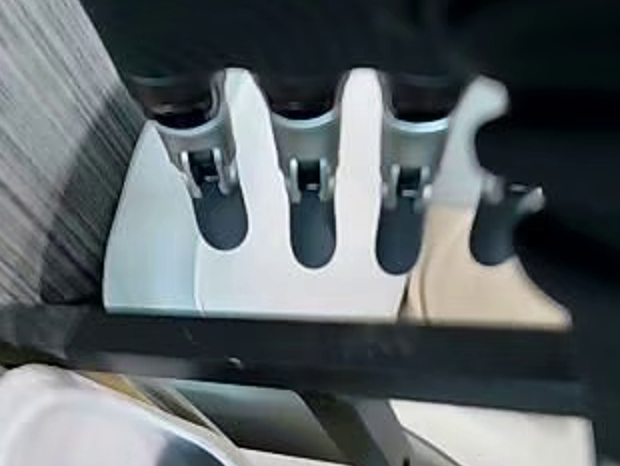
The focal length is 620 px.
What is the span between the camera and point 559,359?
164mm

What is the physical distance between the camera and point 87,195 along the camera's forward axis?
0.89 metres

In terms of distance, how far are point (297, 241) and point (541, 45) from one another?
118mm

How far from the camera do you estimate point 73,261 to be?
0.87m

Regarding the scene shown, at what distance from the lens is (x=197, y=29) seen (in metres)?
0.08

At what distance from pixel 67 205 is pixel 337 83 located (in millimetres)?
816

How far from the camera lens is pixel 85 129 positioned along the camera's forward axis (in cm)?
89.7

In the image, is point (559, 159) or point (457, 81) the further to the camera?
point (457, 81)

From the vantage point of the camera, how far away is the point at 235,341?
0.21 m

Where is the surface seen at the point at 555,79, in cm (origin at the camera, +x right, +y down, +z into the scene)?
(2.2, -1.4, 5.7)

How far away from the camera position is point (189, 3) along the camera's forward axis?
0.251ft

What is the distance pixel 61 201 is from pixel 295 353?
0.74m

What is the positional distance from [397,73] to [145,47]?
1.21 inches

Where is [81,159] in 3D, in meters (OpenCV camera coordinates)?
(-0.291, -0.087, 0.889)

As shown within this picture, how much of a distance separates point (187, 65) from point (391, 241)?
8.1 centimetres

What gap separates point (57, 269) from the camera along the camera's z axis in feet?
2.81

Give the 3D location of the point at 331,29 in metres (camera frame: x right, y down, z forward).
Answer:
(0.003, -0.022, 0.074)

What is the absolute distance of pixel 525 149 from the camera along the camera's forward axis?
0.193ft

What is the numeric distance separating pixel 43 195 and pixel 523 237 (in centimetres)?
86.0

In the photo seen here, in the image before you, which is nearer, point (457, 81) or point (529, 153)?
point (529, 153)
